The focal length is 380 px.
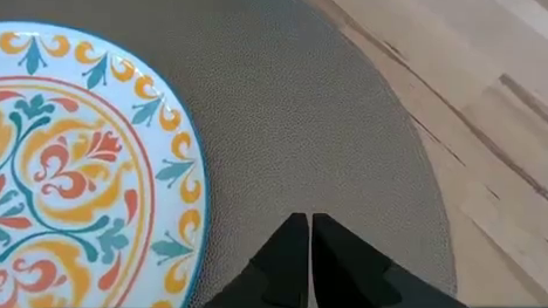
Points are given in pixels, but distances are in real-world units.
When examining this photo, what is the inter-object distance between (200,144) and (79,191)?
60 mm

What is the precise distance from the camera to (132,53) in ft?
0.71

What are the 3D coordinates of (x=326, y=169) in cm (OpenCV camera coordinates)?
(2.7, 0.8, 19.4)

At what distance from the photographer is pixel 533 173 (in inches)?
7.84

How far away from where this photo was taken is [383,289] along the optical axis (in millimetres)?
61

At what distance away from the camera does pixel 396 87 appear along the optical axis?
21.8 centimetres

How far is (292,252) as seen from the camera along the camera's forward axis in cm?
7.6

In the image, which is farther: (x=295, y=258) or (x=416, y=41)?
(x=416, y=41)

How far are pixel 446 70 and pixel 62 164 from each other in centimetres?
21.5

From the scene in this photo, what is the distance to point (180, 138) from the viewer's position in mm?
182

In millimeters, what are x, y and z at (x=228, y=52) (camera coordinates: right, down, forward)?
(-26, -59, 221)

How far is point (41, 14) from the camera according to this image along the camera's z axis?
0.23m

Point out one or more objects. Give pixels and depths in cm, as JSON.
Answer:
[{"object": "plate", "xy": [21, 178], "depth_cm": 17.6}, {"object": "mat", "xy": [313, 108], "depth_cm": 20.8}]

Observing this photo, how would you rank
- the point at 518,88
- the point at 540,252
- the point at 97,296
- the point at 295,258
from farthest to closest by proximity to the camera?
the point at 518,88 > the point at 540,252 > the point at 97,296 > the point at 295,258

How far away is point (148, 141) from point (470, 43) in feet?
0.65

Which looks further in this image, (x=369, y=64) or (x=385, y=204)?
(x=369, y=64)

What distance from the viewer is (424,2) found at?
24.5 cm

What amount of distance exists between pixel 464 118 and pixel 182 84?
159 mm
